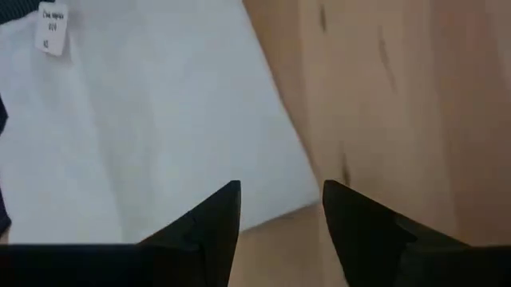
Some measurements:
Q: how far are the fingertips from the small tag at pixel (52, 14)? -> 9.2 inches
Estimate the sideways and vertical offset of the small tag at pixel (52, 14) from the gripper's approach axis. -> left by 6.9 inches, up by 3.2 inches
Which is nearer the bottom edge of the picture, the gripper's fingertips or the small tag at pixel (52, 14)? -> the gripper's fingertips
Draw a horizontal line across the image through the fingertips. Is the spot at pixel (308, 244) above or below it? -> below
